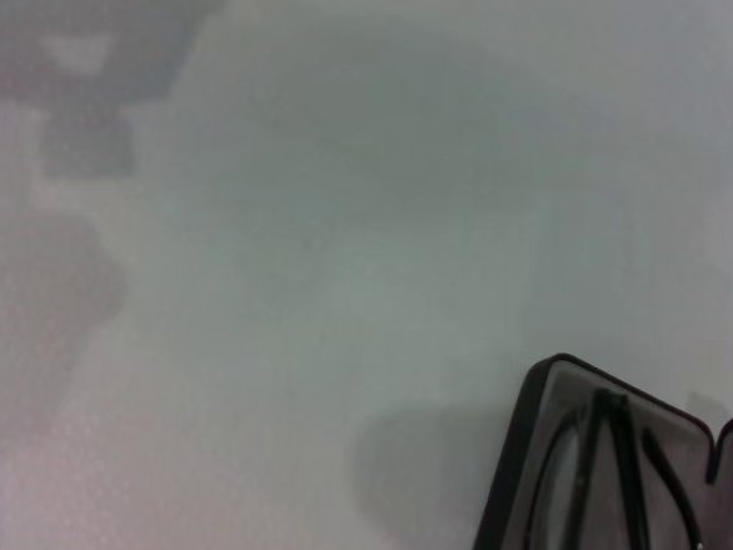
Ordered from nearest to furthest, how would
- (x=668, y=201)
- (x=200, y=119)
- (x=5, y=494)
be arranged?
(x=5, y=494) < (x=200, y=119) < (x=668, y=201)

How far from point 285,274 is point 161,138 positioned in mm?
61

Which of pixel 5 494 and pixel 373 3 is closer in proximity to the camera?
pixel 5 494

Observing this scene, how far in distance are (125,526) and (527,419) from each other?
0.440 ft

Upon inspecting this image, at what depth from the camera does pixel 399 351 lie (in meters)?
0.264

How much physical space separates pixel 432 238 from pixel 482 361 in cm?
4.9

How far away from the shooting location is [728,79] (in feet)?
1.175

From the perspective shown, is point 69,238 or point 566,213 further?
point 566,213

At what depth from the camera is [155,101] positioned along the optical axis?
0.258 metres

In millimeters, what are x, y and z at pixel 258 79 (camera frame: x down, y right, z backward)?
(-70, -39, -273)

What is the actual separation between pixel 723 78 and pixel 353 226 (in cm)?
20.8

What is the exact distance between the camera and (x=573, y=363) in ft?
0.902

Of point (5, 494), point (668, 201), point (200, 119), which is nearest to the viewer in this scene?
point (5, 494)

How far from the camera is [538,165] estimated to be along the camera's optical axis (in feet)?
1.007

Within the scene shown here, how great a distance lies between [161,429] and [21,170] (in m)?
0.090

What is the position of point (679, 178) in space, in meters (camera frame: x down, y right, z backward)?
(-0.043, 0.138, -0.332)

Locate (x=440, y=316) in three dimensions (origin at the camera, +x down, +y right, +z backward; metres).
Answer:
(0.015, 0.027, -0.274)

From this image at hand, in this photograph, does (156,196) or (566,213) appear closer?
(156,196)

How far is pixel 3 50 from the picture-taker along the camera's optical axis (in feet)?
0.803

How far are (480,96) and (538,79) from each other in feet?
0.102

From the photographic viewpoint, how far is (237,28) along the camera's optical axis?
276 mm

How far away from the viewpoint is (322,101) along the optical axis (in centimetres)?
28.0

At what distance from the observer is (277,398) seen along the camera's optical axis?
246 mm
